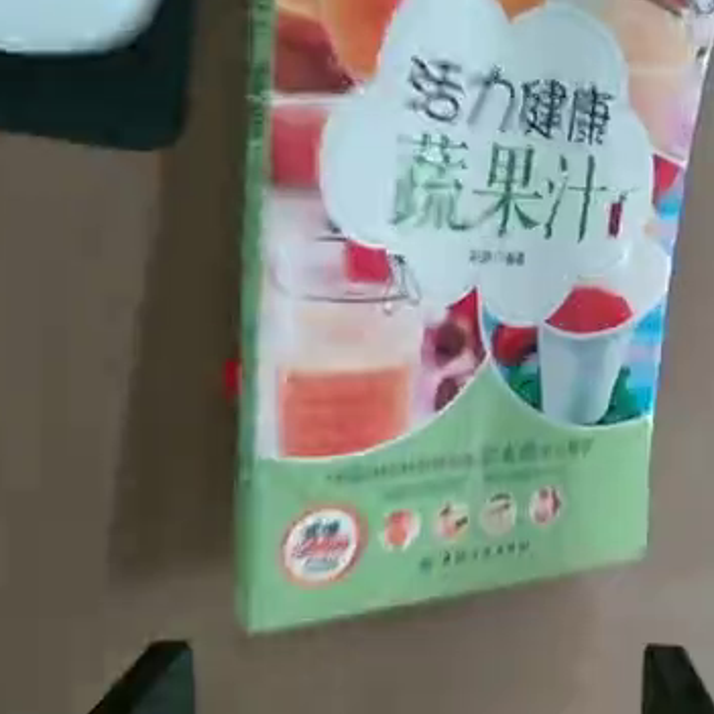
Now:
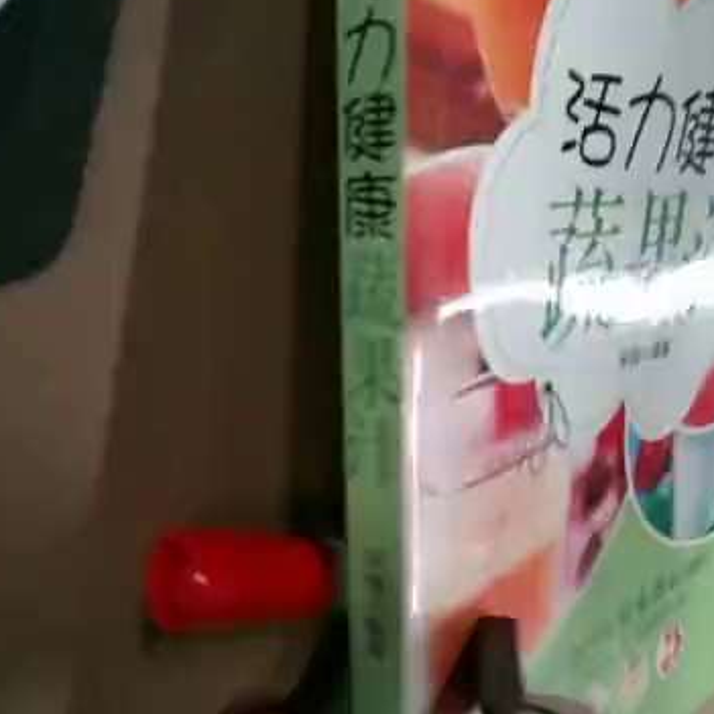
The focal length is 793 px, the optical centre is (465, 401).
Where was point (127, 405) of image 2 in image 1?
[224, 212]
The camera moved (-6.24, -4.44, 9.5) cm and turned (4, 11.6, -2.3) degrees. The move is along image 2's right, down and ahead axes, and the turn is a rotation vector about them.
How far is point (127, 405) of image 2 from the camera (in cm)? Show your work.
Same point in image 1: (224, 212)
Lens distortion: small
Without the rotation = (224, 212) rotated by (-4, -11.6, 2.3) degrees = (47, 243)
Shift in y = 243 - 405 = -162 px
Pixels from centre = 243 - 401 = -158 px
Depth = (focal length * move down - pixels from centre * move ahead) / shift = (793 * (-4.44) - (-158) * 9.5) / (-162) = (-3520.92 - (-1501)) / (-162) = -2019.92 / (-162) = 12.5 cm
